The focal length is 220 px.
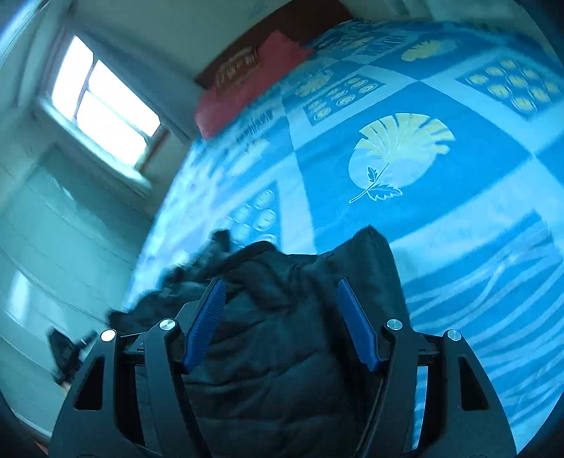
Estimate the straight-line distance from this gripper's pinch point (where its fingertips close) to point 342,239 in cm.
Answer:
8.3

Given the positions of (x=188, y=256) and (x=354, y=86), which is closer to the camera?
(x=354, y=86)

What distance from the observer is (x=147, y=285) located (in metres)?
0.545

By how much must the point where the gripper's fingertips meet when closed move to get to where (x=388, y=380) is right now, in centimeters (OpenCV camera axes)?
(2.9, 0.8, -8.4)

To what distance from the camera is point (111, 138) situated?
1550 mm

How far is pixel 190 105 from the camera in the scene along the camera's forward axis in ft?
4.288

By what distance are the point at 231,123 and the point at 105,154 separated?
160.9 centimetres

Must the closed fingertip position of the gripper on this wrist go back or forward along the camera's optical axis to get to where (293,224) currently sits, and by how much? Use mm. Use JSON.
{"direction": "forward", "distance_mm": 118}

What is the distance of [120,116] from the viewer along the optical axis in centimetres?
140.3

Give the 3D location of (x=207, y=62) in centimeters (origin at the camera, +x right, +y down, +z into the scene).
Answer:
(-53.6, -116.9, 114.2)

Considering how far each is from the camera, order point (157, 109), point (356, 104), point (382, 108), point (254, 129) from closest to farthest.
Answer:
point (382, 108)
point (356, 104)
point (254, 129)
point (157, 109)

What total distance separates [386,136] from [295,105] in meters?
0.331

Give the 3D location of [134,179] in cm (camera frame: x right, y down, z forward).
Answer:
(-144.2, -46.4, 170.7)

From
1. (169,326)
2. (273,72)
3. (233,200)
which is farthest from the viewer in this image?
(273,72)

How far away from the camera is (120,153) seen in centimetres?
169.4

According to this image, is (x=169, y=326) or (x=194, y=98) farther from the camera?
(x=194, y=98)

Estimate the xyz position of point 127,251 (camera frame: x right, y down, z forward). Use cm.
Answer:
(-164.6, 26.0, 184.4)

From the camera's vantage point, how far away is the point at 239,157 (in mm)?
520

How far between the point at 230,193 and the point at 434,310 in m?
0.398

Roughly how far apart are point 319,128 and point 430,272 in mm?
280

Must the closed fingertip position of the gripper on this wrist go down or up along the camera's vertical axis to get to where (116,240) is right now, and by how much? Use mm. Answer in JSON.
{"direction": "down", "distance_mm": 107}

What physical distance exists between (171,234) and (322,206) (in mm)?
538

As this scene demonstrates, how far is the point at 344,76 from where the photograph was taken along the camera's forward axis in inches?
15.16

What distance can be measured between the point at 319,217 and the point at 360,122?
6.01 inches

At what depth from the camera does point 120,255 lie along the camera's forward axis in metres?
1.744

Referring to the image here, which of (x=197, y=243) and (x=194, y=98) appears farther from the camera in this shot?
(x=194, y=98)

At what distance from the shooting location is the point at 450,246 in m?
0.116
